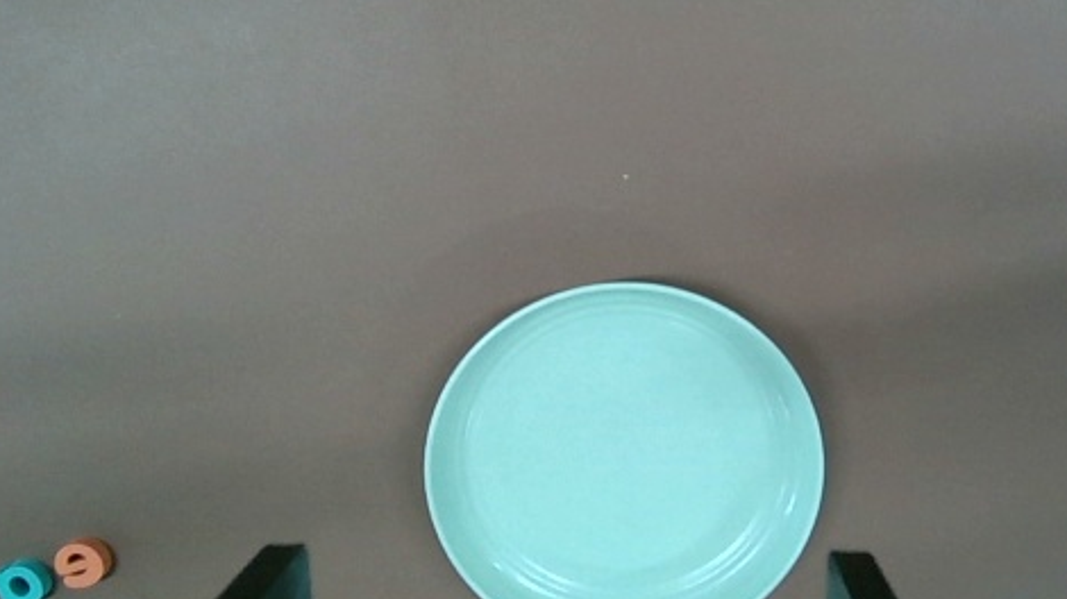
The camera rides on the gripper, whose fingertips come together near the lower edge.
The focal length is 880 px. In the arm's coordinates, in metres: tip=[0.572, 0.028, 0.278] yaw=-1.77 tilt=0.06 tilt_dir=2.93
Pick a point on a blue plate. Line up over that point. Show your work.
Blue plate: pixel (625, 461)
Where the gripper would land: (607, 281)
Error right in the picture ≈ 0.008 m
Error up in the picture ≈ -0.098 m
Picture right, in the arm's axes = (cos(yaw), sin(yaw)) = (cos(-1.77), sin(-1.77)) = (-0.198, -0.980)
Picture up, in the arm's axes = (-sin(yaw), cos(yaw)) = (0.980, -0.198)
Move = error right × picture right + error up × picture up = 0.008 × (-0.198, -0.980) + (-0.098) × (0.980, -0.198) = (-0.098, 0.012) m
Goal = tip + move = (0.572, 0.028) + (-0.098, 0.012) = (0.474, 0.040) m
Length of the move = √((-0.098)² + 0.012²) = 0.099 m
Lined up before the move (within 0.02 m)? 0.099 ≥ 0.02, so no
